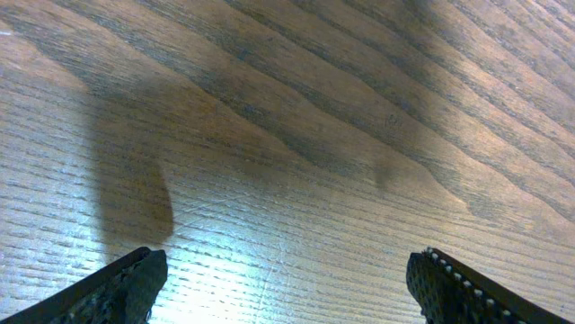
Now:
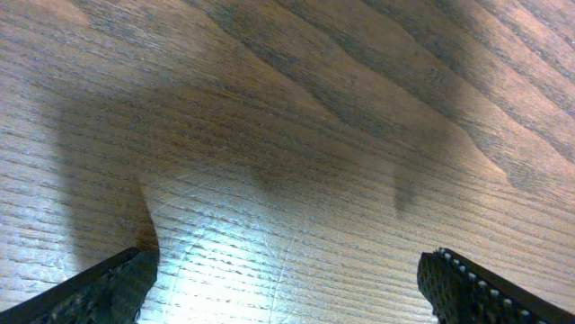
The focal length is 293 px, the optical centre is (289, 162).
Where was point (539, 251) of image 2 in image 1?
[502, 272]
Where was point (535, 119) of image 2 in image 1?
[489, 154]
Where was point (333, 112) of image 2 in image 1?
[304, 156]
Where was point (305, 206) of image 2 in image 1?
[281, 239]
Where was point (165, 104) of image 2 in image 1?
[153, 155]
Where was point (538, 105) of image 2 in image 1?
[490, 142]
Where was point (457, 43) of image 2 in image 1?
[413, 92]
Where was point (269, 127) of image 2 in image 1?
[246, 171]
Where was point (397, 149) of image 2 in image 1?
[363, 186]
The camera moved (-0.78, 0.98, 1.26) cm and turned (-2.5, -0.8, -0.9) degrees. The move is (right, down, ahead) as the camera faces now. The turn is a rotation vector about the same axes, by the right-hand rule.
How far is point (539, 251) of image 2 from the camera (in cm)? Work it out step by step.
Match in image 1: (502, 272)
Lens distortion: small
Without the rotation = (502, 272) rotated by (2.5, 0.8, 0.9) degrees = (503, 262)
Disparity in x = 503 - 539 = -36 px
Pixels from centre = 503 - 289 = 214 px
Depth = (focal length × move right - pixels from centre × move ahead) / disparity = (293 × (-0.78) - 214 × 1.26) / (-36) = (-228.54 - 269.64) / (-36) = -498.18 / (-36) = 13.8 cm
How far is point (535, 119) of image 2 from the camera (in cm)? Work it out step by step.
Match in image 1: (489, 154)
Lens distortion: small
Without the rotation = (489, 154) rotated by (2.5, 0.8, 0.9) degrees = (496, 144)
Disparity in x = 496 - 535 = -39 px
Pixels from centre = 496 - 289 = 207 px
Depth = (focal length × move right - pixels from centre × move ahead) / disparity = (293 × (-0.78) - 207 × 1.26) / (-39) = (-228.54 - 260.82) / (-39) = -489.36 / (-39) = 12.5 cm
